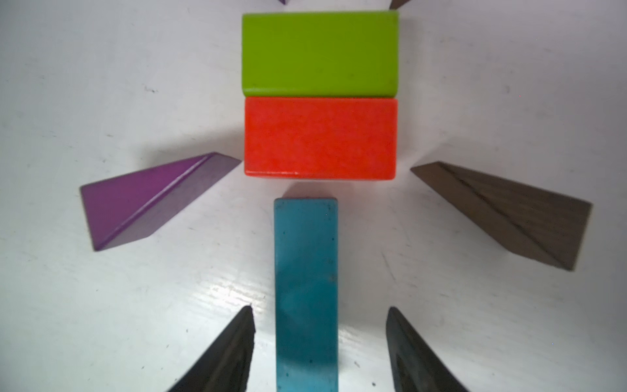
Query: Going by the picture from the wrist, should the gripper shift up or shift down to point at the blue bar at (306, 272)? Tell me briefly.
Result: I'd say up.
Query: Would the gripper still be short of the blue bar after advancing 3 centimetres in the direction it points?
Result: No
